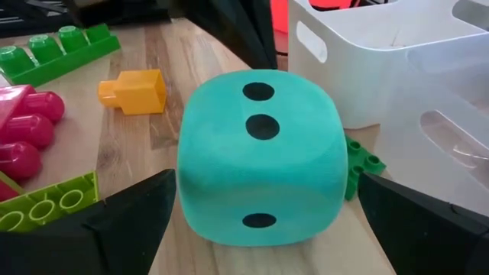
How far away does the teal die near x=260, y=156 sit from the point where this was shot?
~10.5 centimetres

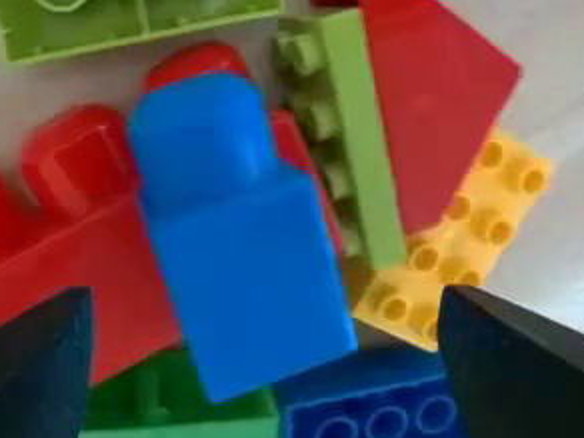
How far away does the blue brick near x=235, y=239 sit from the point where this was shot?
~12.1 centimetres

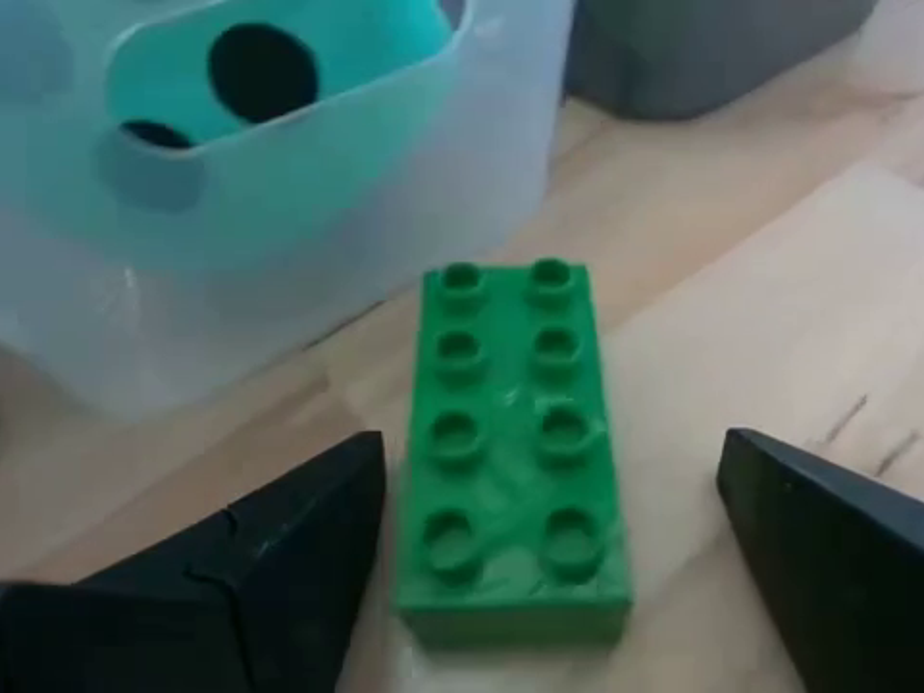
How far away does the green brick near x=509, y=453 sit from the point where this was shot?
~9.1 centimetres

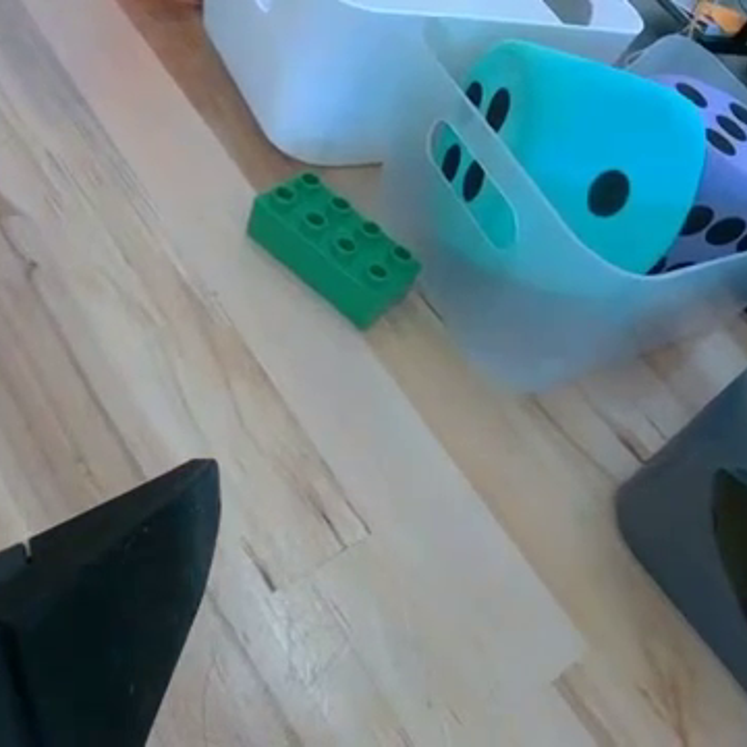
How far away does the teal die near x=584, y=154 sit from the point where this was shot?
~23.5 centimetres

